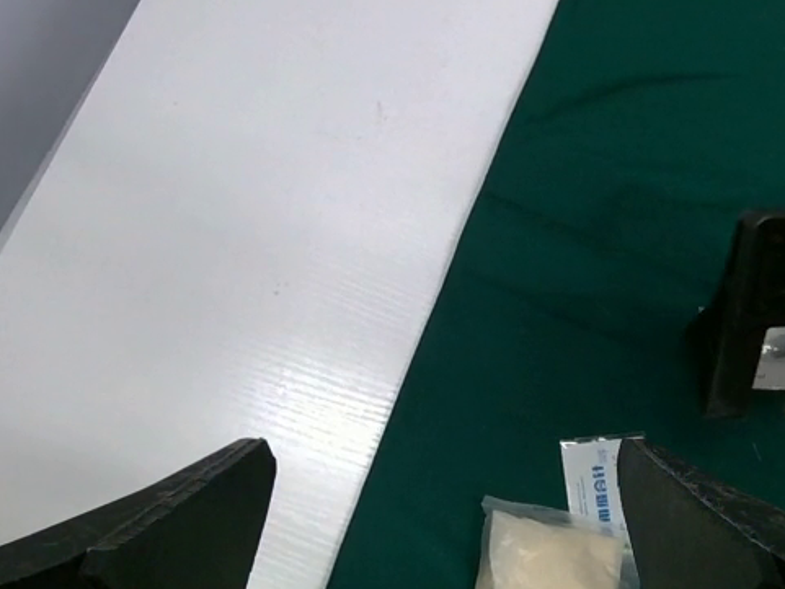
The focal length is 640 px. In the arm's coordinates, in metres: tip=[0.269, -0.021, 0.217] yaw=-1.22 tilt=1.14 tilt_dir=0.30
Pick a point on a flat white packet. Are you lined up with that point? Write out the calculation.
Flat white packet: at (598, 480)
Where the gripper would land if it went straight down: (415, 504)
Offset right in the image ~ 0.100 m
Offset up in the image ~ 0.014 m
Image right, in the arm's axes = (cos(yaw), sin(yaw)) = (cos(-1.22), sin(-1.22)) = (0.344, -0.939)
Image up, in the arm's axes = (-sin(yaw), cos(yaw)) = (0.939, 0.344)
Move = offset right * image right + offset up * image up = 0.100 * (0.344, -0.939) + 0.014 * (0.939, 0.344) = (0.048, -0.089) m
New position = tip + move = (0.269, -0.021) + (0.048, -0.089) = (0.317, -0.110) m
Distance to move = sqrt(0.048**2 + (-0.089)**2) = 0.101 m
Lined up (within 0.02 m)? 0.101 >= 0.02, so no
